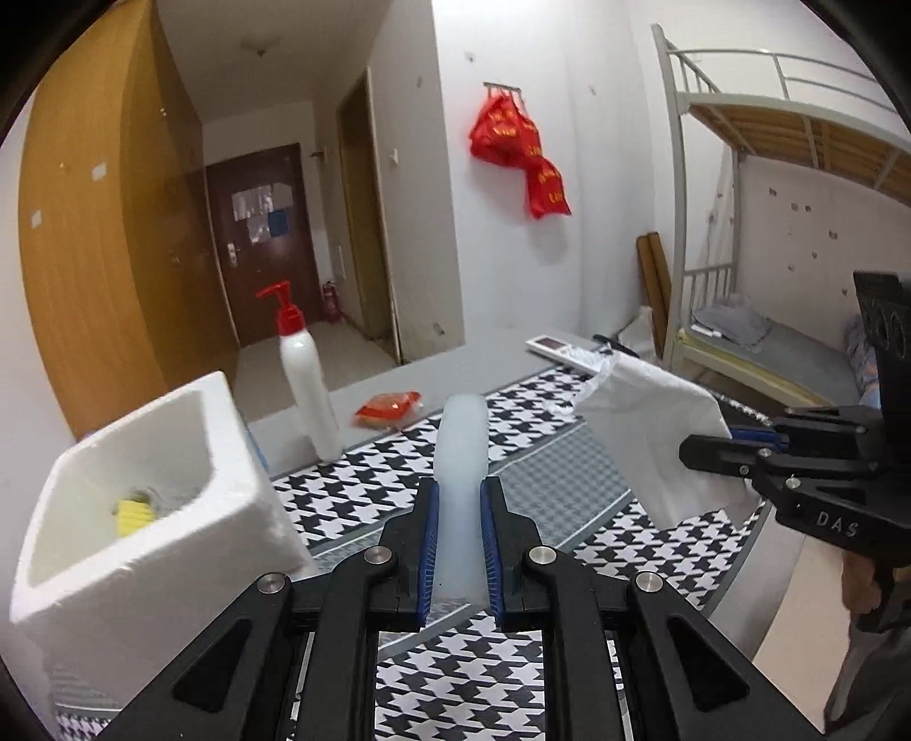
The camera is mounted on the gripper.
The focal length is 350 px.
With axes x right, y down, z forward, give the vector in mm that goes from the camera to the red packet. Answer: [-84, 11, 424]
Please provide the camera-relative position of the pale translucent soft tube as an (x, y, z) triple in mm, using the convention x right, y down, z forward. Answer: [1, 22, 141]
